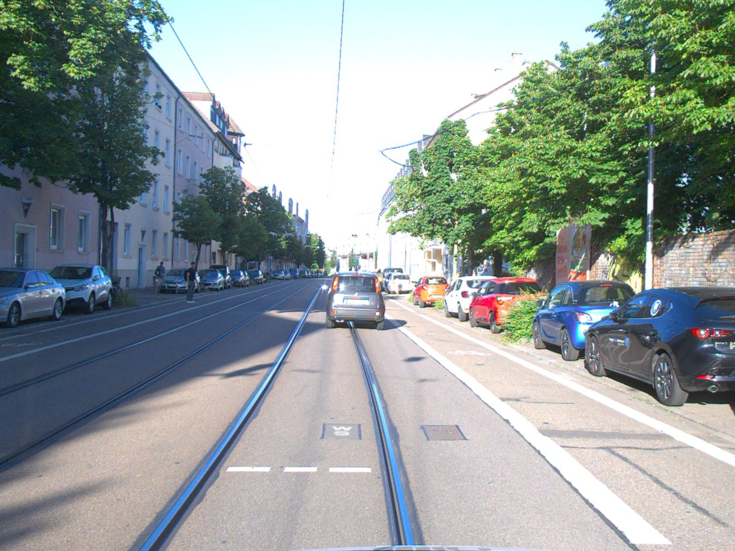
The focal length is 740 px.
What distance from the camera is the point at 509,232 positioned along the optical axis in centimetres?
3535

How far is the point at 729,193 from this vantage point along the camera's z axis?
1733 cm

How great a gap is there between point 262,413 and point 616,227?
54.4ft

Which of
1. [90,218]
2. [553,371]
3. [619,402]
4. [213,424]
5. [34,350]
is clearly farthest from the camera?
[90,218]

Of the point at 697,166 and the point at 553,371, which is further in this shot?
the point at 697,166

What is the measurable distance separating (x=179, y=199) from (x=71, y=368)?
4851 cm

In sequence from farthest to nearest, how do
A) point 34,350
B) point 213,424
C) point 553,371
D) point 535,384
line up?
point 34,350
point 553,371
point 535,384
point 213,424

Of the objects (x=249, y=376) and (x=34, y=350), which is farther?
(x=34, y=350)

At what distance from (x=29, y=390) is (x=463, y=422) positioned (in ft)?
17.7

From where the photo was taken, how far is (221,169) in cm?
6332

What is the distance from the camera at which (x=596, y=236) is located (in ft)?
75.4

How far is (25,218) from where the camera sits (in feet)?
94.5

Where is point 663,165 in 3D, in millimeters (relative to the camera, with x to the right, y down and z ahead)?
(7956, -2827, 19673)

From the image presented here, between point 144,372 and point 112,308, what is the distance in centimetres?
1846

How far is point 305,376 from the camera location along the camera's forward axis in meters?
10.9

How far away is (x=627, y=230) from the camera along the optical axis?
820 inches

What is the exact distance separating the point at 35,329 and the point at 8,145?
16.7ft

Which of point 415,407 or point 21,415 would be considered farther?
point 415,407

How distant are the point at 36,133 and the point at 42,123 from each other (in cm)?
211

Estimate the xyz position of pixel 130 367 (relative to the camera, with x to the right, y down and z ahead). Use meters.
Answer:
(-3.62, 1.34, 11.48)

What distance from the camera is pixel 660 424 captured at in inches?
313

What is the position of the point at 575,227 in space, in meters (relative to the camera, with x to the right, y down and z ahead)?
(7.11, -1.58, 25.16)

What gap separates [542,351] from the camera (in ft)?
51.6
